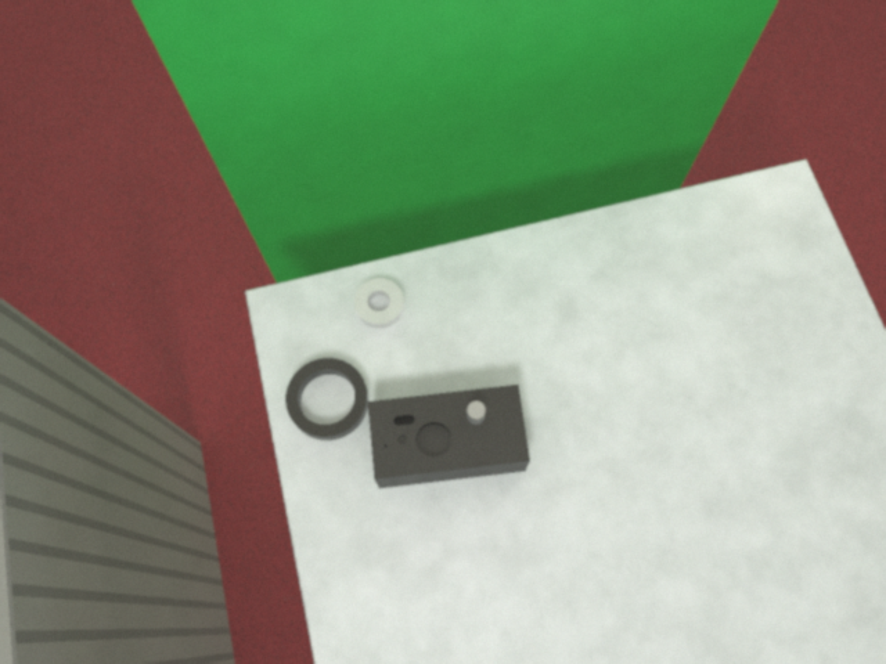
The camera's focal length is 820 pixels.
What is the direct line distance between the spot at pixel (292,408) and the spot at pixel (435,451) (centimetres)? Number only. 20.5
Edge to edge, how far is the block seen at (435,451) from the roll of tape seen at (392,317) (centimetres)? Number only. 12.3
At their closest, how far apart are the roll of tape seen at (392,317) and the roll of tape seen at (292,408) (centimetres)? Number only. 6.5
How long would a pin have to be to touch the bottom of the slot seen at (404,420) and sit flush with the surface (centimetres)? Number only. 2.1
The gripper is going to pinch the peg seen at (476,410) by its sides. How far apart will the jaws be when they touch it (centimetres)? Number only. 2.2
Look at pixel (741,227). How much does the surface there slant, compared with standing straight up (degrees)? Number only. 90
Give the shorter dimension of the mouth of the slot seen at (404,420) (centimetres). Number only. 1.3
